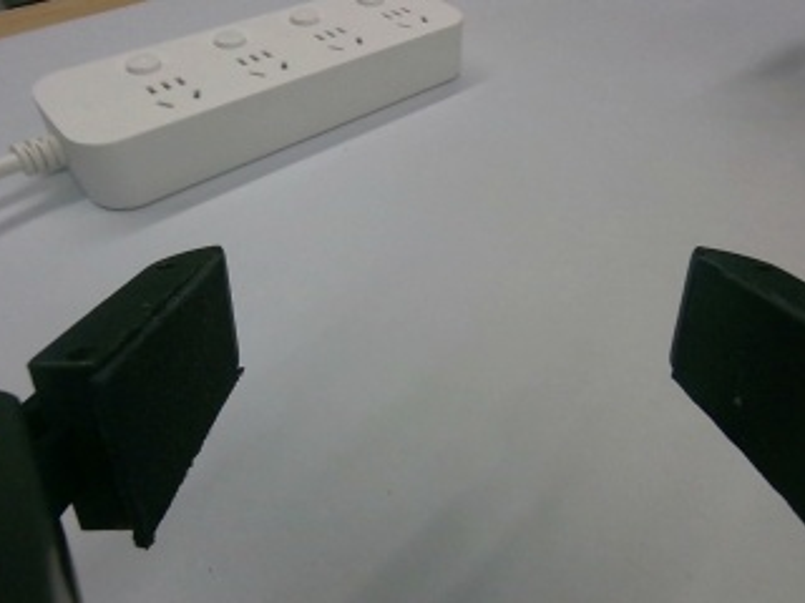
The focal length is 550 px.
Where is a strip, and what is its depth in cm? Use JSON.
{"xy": [250, 96], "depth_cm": 22.8}
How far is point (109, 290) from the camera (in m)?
0.196
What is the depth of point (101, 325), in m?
0.073
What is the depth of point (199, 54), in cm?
24.8
